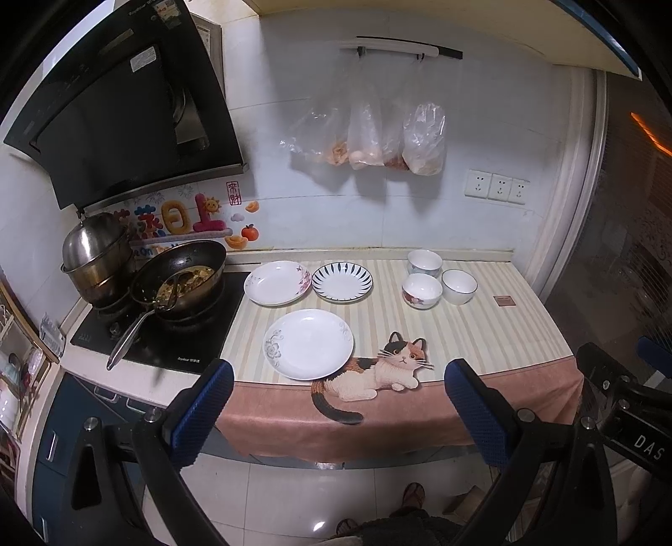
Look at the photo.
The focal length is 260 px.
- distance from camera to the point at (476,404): 7.9 cm
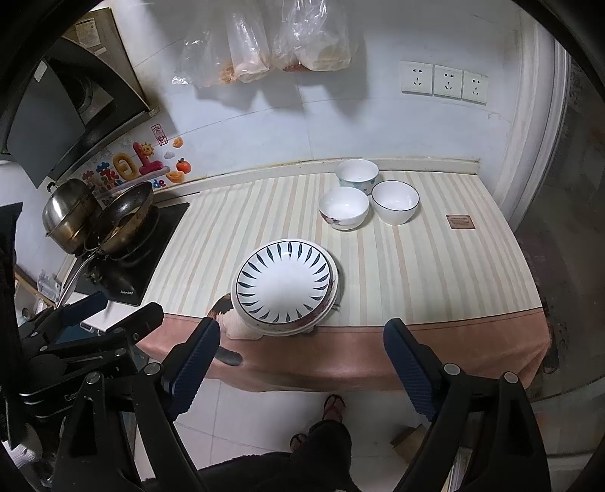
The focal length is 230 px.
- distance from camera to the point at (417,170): 61.6 cm
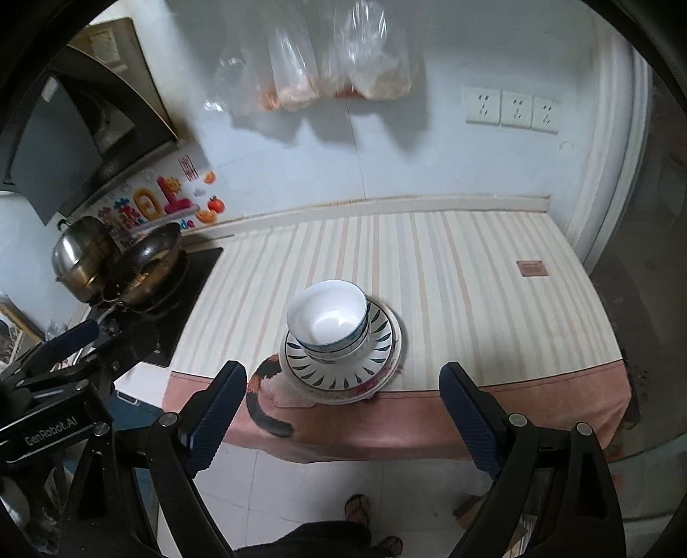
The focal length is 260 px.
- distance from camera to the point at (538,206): 58.1 cm
